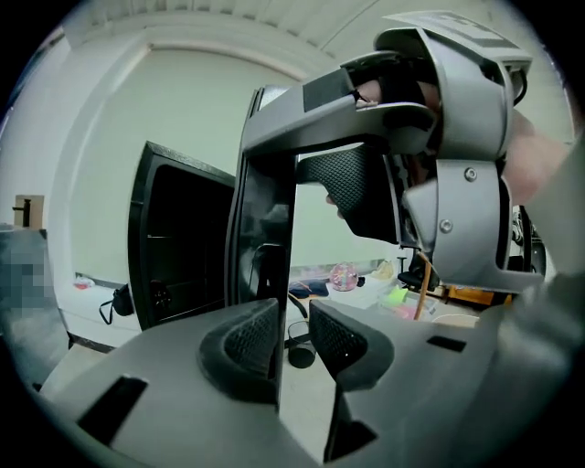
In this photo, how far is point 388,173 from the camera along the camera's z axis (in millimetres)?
105

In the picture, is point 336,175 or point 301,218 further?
point 301,218

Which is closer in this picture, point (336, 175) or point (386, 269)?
point (336, 175)

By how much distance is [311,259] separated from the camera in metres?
1.21

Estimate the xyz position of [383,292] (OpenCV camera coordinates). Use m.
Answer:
(1.071, 0.735, 1.416)

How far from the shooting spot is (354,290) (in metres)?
1.25

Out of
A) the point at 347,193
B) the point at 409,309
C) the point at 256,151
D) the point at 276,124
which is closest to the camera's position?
the point at 276,124

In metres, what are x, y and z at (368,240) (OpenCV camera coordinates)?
(0.947, 0.124, 1.634)

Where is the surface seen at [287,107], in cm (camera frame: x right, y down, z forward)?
(-0.4, -7.5, 6.7)

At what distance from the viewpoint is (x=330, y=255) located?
4.316ft

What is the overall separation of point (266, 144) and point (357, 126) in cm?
5.9

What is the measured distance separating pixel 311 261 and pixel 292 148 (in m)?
1.18

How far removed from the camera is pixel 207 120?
72.7 centimetres

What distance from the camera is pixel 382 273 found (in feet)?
5.20

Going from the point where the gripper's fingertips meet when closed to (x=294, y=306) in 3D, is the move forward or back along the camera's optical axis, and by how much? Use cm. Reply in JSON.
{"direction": "forward", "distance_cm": 78.5}

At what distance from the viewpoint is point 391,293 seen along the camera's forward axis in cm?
135.5

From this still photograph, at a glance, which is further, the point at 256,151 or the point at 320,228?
the point at 320,228

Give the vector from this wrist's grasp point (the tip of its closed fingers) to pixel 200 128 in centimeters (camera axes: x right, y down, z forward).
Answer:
(-65.6, -76.5, 60.3)

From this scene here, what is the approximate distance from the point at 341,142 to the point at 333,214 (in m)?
1.28

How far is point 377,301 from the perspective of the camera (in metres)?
1.27

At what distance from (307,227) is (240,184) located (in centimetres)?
107.6

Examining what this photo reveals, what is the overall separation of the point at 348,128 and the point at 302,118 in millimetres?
26

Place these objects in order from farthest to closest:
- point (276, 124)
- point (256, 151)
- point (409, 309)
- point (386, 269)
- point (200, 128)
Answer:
point (386, 269) > point (409, 309) > point (200, 128) > point (256, 151) > point (276, 124)

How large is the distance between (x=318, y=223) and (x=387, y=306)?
1.15 m

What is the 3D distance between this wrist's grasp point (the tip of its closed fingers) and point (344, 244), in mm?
1393

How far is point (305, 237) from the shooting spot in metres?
1.17

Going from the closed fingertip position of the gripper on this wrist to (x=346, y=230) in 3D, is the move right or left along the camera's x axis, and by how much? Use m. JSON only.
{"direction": "right", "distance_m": 0.548}
